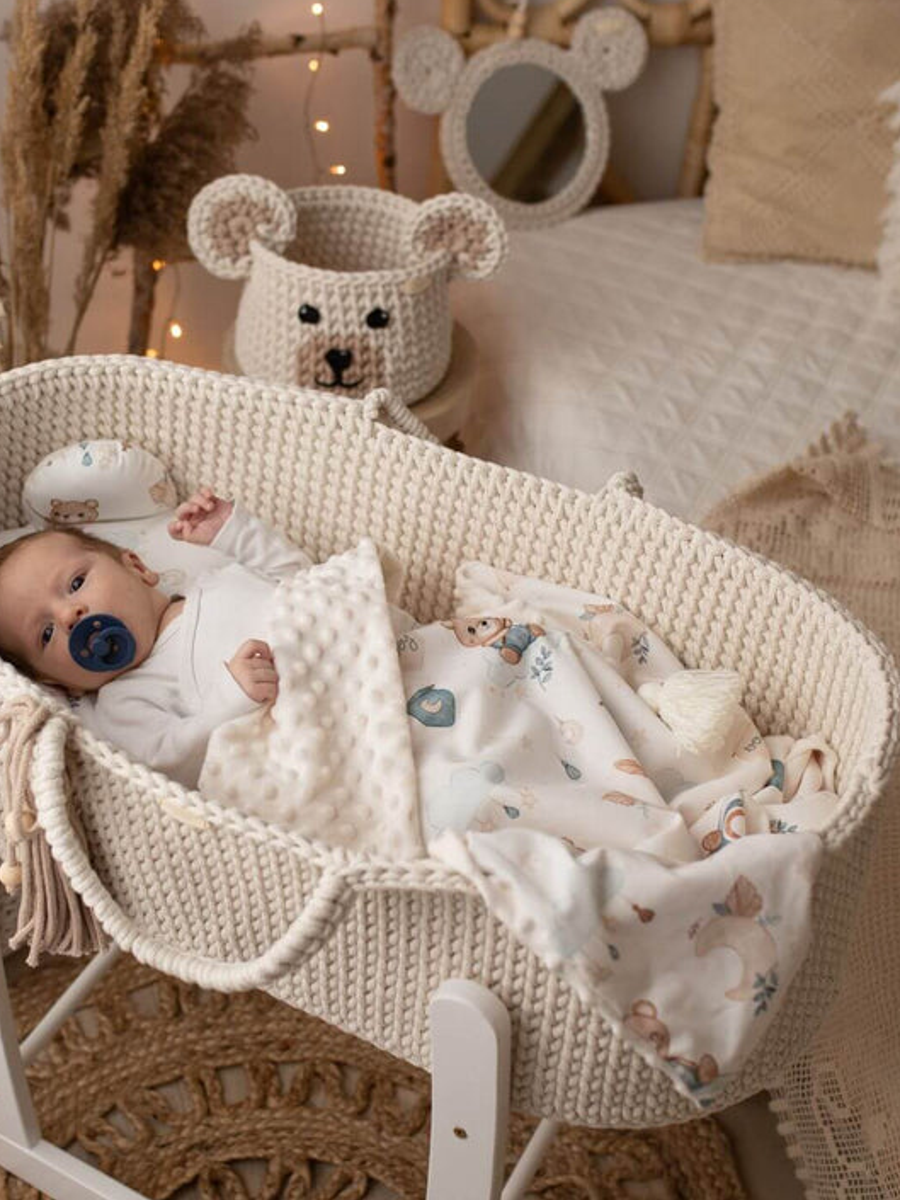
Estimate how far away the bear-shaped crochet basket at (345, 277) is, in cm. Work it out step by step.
Endpoints: (188, 247), (506, 247)
Real size ≈ 36.1 cm
Size in pixels = 506 − 188 = 318 px
Focal length ≈ 1500 px
Depth = focal length × real size / size in pixels = 1500 × 36.1 / 318 = 170.3 cm
